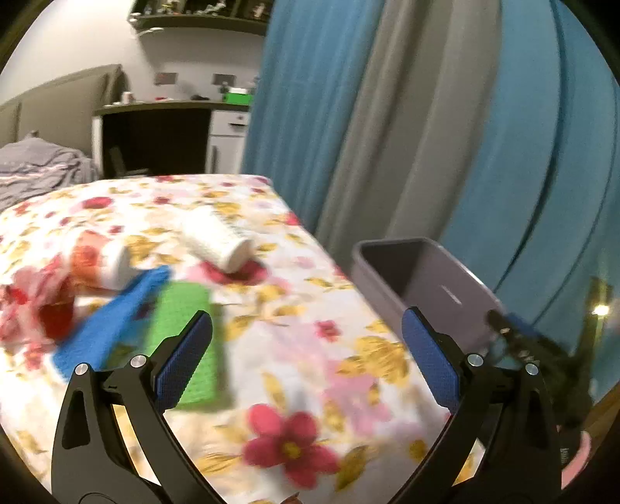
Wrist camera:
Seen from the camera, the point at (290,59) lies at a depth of 0.730m.
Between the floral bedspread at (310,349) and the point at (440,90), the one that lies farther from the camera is the point at (440,90).
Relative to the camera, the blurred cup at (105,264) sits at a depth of 0.177m.
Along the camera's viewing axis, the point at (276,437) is 0.141m out.
